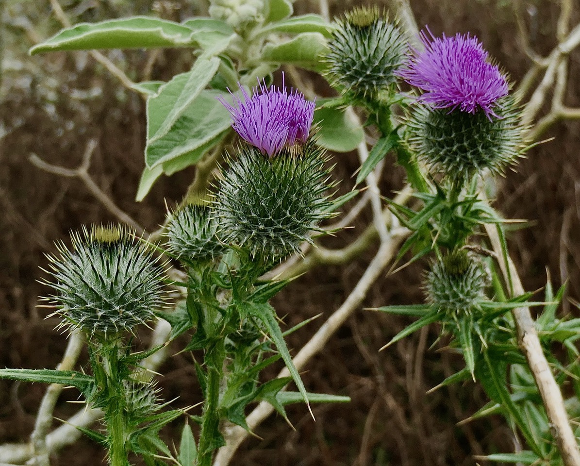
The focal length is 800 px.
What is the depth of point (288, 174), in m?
0.224
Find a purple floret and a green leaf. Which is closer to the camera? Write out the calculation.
Purple floret: at (455, 74), depth ≈ 24.3 cm
Green leaf: at (119, 35), depth ≈ 27.9 cm
Comparison: 24.3 < 27.9
Closer to the camera: purple floret
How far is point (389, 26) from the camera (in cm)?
27.4
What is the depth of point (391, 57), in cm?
26.9
